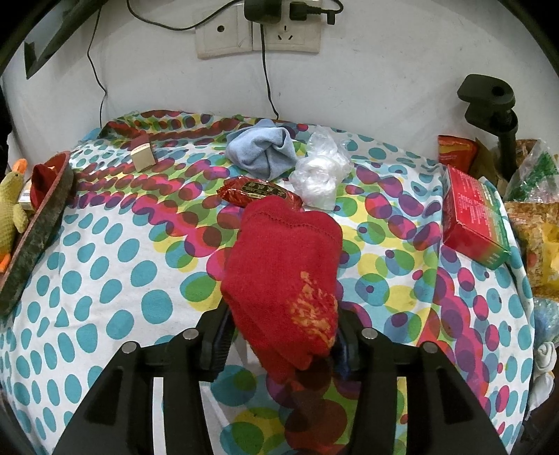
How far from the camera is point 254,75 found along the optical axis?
0.763 feet

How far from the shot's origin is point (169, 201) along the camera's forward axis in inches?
7.40

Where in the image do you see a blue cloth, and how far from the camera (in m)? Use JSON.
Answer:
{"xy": [262, 151], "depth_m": 0.178}

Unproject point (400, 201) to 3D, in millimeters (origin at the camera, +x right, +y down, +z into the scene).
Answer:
(118, -36, 183)

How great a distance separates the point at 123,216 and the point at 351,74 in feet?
1.024

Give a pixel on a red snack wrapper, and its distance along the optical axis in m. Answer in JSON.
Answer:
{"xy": [259, 191], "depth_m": 0.163}

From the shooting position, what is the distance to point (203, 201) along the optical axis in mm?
186

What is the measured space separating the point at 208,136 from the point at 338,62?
20.4 cm

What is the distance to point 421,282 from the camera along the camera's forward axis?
12.0cm

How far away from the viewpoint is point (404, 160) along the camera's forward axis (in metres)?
0.230

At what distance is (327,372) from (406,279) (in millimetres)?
83

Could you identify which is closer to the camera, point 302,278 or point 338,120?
point 302,278

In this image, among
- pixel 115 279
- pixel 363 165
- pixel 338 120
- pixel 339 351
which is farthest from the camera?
pixel 338 120

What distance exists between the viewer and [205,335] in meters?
0.075

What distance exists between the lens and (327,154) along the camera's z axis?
0.554 ft

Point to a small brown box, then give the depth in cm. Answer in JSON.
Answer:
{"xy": [142, 154], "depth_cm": 21.6}

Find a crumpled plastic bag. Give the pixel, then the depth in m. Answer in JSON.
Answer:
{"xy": [321, 172], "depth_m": 0.162}

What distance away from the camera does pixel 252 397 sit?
0.297ft

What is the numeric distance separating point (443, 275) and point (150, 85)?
0.476 metres

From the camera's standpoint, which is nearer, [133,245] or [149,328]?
[149,328]

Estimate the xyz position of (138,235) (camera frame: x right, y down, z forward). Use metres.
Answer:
(-0.124, -0.002, 0.162)

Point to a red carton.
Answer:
[472,217]

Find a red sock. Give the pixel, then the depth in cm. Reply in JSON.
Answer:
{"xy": [283, 266], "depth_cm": 9.1}
